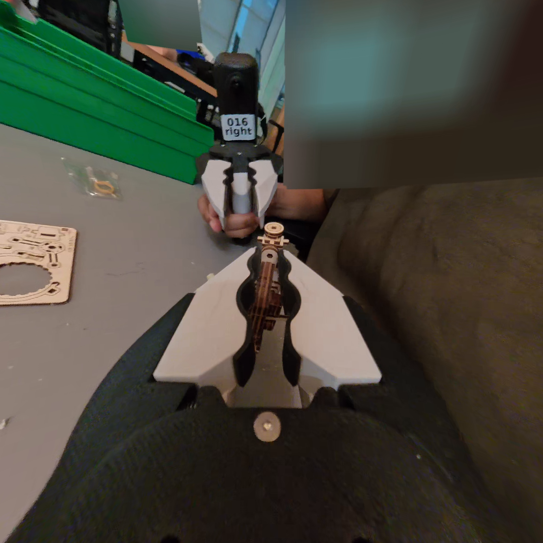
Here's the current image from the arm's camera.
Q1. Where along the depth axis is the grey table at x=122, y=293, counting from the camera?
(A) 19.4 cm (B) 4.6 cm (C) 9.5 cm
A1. (A) 19.4 cm

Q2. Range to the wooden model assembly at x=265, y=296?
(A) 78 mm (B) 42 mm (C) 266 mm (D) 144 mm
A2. (D) 144 mm

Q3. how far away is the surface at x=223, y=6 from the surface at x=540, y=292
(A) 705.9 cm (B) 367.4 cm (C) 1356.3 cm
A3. (A) 705.9 cm

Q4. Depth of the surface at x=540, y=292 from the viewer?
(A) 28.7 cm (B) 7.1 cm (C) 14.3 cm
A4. (C) 14.3 cm

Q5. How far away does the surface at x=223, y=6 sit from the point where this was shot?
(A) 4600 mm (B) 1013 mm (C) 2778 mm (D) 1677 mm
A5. (A) 4600 mm

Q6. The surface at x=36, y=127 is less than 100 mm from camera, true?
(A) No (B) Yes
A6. (A) No

